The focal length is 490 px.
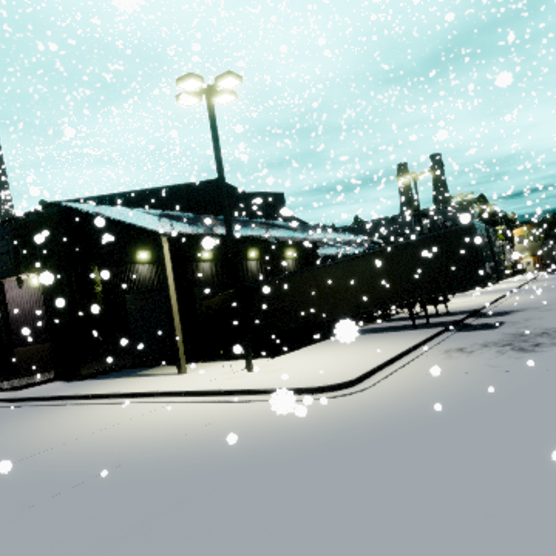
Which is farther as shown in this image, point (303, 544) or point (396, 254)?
point (396, 254)

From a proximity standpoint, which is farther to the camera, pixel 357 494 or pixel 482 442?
pixel 482 442

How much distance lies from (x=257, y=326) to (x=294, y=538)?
21193 mm

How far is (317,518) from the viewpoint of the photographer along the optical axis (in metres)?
5.83

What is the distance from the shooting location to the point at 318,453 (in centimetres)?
820

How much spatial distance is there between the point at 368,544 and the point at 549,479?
2563 millimetres

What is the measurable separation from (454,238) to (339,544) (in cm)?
1783

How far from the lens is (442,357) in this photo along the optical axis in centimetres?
1559

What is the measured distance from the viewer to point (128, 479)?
8257mm

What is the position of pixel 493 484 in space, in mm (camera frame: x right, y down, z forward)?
(2696, 2594, 6063)

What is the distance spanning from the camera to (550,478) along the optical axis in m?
5.99

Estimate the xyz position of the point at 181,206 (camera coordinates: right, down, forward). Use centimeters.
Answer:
(-559, -408, 2891)

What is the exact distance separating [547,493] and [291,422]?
5.62 m

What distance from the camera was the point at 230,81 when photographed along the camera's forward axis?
16.5m

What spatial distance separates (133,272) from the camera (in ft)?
82.4

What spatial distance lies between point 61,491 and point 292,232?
2324 cm

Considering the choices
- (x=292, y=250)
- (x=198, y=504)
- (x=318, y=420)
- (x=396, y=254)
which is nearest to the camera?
(x=198, y=504)

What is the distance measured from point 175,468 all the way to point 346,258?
16.5 meters

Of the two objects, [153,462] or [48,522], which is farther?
[153,462]

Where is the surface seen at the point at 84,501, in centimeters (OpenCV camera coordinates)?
(-301, 349, 756)

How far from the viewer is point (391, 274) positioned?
73.9ft

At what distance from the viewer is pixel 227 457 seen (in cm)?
865

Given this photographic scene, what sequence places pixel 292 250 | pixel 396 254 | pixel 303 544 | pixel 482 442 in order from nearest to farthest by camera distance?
pixel 303 544, pixel 482 442, pixel 396 254, pixel 292 250
